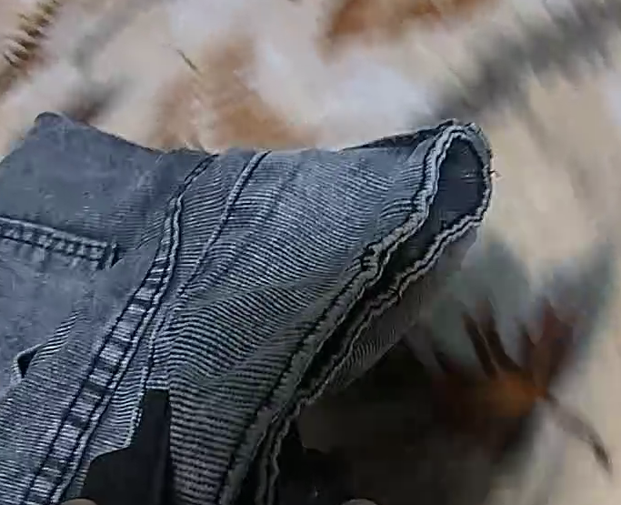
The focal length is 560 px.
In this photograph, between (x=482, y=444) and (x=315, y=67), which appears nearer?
(x=482, y=444)

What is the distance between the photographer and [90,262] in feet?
0.596

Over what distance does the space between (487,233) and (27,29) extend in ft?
1.886

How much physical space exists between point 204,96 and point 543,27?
0.749 ft

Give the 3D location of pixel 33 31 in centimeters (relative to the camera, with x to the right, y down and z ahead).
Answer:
(-31.7, -26.6, 56.4)

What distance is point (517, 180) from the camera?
24.5 centimetres

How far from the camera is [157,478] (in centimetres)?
8.2

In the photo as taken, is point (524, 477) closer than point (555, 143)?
Yes

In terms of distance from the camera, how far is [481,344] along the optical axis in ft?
0.702

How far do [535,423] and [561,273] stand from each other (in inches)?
2.44

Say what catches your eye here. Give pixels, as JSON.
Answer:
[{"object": "pants", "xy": [200, 253]}]

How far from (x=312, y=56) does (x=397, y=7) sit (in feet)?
0.220

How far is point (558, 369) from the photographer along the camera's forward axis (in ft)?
0.643

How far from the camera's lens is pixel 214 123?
1.160 feet

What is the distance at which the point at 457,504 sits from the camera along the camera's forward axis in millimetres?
186

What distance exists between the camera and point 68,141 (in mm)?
214

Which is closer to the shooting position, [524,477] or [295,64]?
[524,477]

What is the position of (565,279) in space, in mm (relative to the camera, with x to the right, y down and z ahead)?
(105, 11, 213)
